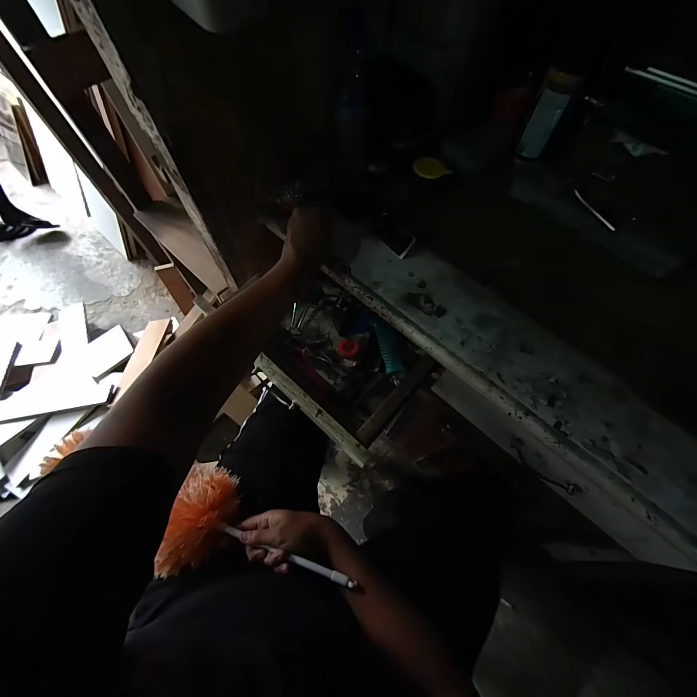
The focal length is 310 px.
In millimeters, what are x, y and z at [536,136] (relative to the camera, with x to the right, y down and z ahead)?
(336, -381, 562)

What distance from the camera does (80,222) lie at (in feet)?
5.865

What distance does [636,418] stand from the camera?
1.347 feet

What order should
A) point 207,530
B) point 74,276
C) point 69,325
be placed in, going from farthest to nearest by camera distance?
1. point 74,276
2. point 69,325
3. point 207,530

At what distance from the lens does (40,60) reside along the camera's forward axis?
0.638 m

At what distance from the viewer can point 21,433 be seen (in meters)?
1.139

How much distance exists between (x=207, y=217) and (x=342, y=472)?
949 mm

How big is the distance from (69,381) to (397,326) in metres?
1.417

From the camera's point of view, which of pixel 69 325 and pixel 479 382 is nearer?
pixel 479 382

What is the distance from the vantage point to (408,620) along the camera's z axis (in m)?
0.412

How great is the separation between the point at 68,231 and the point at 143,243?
0.603m

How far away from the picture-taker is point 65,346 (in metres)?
1.319

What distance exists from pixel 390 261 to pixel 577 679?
1.279 meters

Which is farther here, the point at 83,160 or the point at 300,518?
the point at 83,160

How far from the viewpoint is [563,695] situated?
0.874 metres

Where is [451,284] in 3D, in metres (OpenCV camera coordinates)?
(0.165, -0.103, 0.502)

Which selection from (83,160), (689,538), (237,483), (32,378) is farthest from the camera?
(32,378)

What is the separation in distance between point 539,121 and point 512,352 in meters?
0.420

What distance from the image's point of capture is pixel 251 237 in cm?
61.4

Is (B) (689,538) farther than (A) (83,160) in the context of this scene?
No

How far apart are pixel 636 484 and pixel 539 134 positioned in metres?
0.574

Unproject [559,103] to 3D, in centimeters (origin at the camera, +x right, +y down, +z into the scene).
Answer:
(34.7, -40.4, 51.6)

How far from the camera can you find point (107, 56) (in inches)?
13.08
